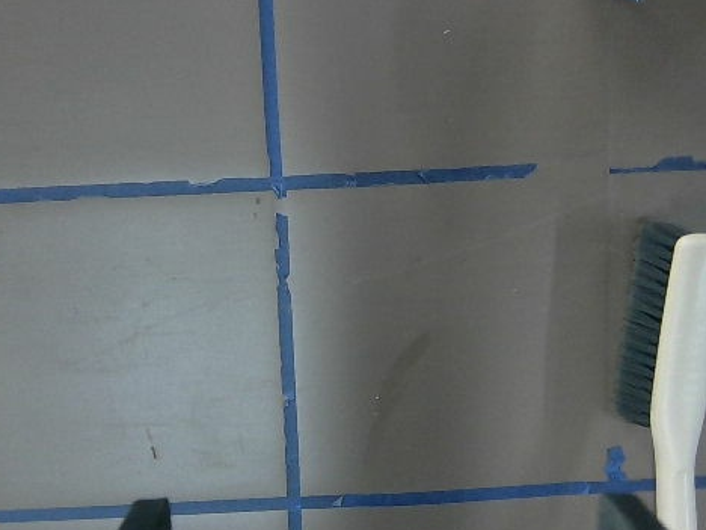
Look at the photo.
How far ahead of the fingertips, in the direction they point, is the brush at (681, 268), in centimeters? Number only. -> 29.8
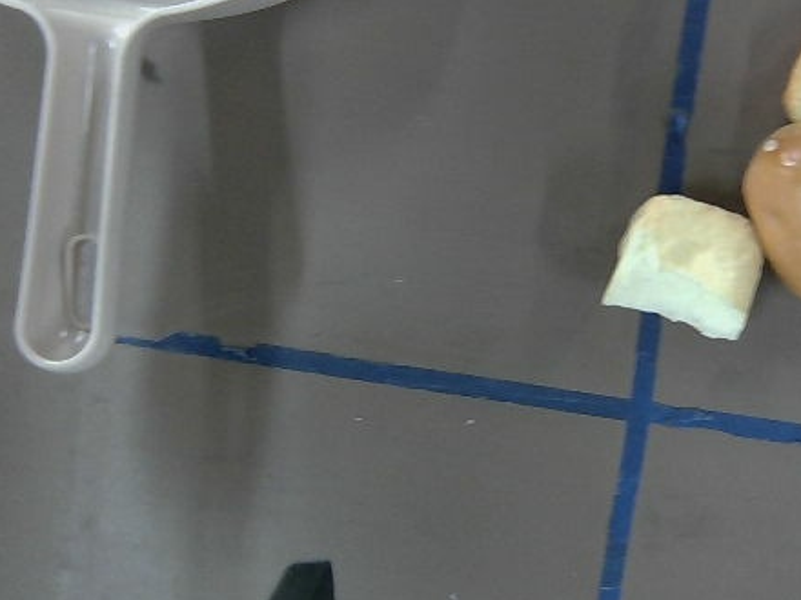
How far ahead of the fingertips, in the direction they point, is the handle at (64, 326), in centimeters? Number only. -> 17.0
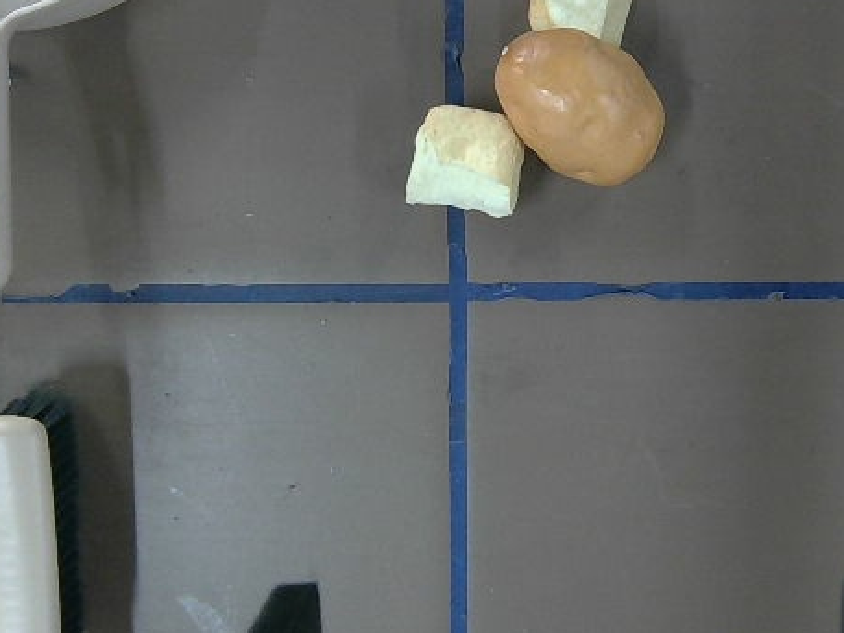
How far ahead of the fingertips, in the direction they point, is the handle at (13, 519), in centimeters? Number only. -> 25.7
